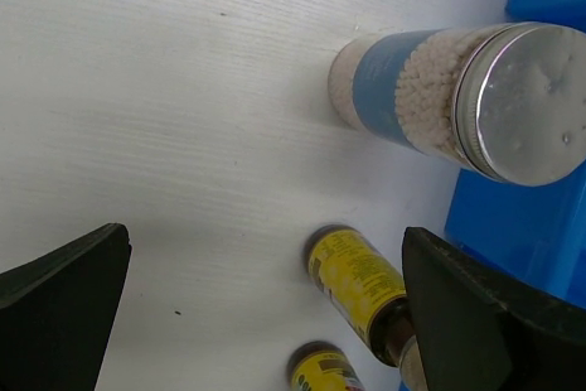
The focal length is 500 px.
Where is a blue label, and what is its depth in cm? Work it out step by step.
Pixel: (381, 66)
Edges: (377, 135), (400, 35)
Apparent span = √((400 - 377)² + (135 - 35)²) = 103 px
Physical span ≈ 5.1 cm
Depth = focal length · physical span / apparent span = 500 · 5.1 / 103 = 24.8 cm
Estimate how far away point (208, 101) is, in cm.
28.9
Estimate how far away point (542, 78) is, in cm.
16.8
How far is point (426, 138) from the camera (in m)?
0.202
